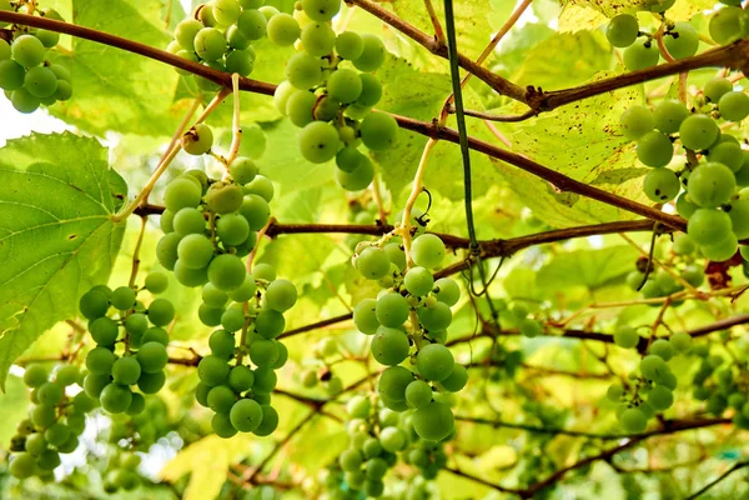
Find out if the point at <657, 129> is farther than 9 in from the camera
Answer yes or no. Answer: yes
The grape bunch @ <421, 331> or the point at <538, 138>: which one is nearer the camera? Answer: the grape bunch @ <421, 331>
How far does the point at <76, 225> lie from the point of view of this shot? I need it in inches. Answer: 23.2 in
Need depth of the point at <79, 164> from the camera. I need it in inches. Answer: 23.0 in
Estimate how far the point at <538, 138> lies from the grape bunch @ <421, 331> in the physical scene. I need it in inches. Answer: 6.2 in
What's the straight distance from the point at <657, 129> over to the point at <76, 225>? I need it in inches. Answer: 12.8 in
